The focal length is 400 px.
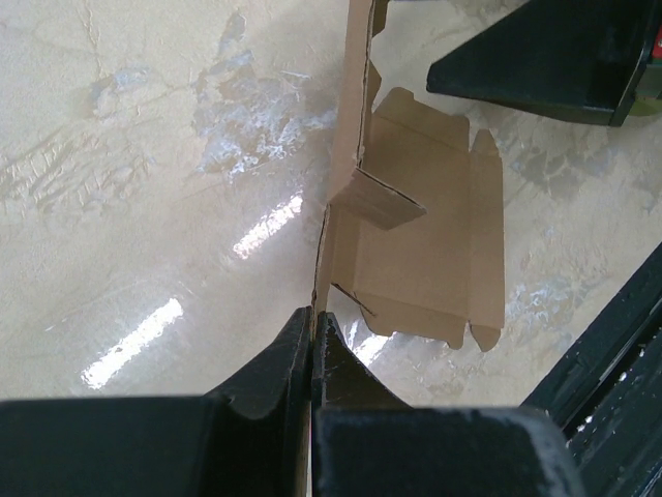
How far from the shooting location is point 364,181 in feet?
0.38

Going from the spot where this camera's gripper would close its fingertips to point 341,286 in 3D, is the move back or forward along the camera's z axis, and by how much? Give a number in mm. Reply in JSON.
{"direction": "forward", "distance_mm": 91}

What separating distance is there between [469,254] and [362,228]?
79mm

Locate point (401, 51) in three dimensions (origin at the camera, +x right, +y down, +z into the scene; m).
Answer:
(0.047, -0.147, 0.294)

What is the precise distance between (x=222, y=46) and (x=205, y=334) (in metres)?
0.19

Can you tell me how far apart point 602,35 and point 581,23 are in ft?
0.03

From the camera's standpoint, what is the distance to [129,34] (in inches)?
10.44

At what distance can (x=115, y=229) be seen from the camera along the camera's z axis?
9.90 inches

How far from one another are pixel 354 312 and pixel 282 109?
14.6 cm

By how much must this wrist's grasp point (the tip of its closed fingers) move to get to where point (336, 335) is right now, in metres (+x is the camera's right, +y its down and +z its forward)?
(0.008, -0.001, -0.033)

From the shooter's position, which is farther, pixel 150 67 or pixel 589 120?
pixel 150 67

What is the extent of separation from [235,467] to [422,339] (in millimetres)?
243

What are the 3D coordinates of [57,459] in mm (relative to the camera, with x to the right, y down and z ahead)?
(-21, 16, 30)

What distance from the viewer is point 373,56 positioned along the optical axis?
0.29 meters

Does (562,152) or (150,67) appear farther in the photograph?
(562,152)

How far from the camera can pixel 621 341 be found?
0.30 metres

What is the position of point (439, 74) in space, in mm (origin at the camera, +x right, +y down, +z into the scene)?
(48, -84, 190)

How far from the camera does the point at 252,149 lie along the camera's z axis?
0.886 ft

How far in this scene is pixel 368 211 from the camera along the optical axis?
0.13 m

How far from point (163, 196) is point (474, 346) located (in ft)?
0.76

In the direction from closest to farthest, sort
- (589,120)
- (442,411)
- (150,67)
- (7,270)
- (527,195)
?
1. (442,411)
2. (589,120)
3. (7,270)
4. (150,67)
5. (527,195)

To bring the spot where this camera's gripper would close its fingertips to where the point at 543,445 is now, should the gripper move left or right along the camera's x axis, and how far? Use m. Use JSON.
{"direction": "right", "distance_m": 0.024}

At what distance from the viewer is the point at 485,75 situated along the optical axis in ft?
0.60

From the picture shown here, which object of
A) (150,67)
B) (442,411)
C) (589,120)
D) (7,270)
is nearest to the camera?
(442,411)

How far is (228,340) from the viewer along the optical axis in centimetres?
25.5

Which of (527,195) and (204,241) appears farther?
(527,195)

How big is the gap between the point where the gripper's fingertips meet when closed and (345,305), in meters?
0.12
